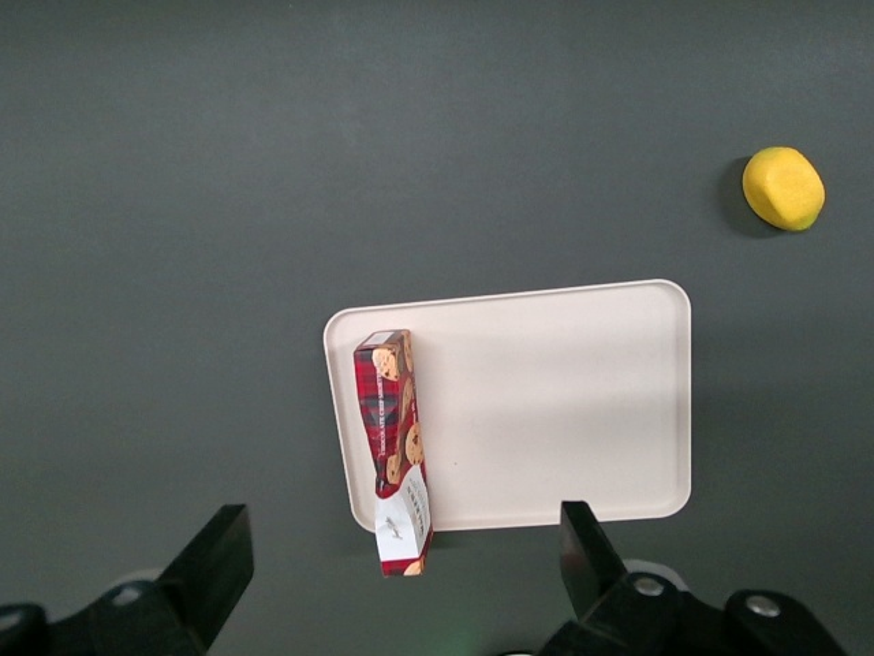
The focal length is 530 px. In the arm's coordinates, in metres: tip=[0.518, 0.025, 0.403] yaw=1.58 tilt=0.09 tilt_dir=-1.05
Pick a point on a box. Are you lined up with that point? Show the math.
Box: pixel (389, 409)
Where the gripper would land: (456, 305)
Gap right in the image ≈ -0.058 m
Gap up in the image ≈ -0.085 m
Image right, in the arm's axes = (cos(yaw), sin(yaw)) = (cos(1.58), sin(1.58)) = (-0.009, 1.000)
Image up, in the arm's axes = (-sin(yaw), cos(yaw)) = (-1.000, -0.009)
Move = gap right × image right + gap up × image up = -0.058 × (-0.009, 1.000) + (-0.085) × (-1.000, -0.009) = (0.086, -0.057) m
New position = tip + move = (0.518, 0.025) + (0.086, -0.057) = (0.604, -0.032) m
Length of the move = √(0.086² + (-0.057)²) = 0.103 m
Lined up (within 0.02 m)? 0.103 ≥ 0.02, so no
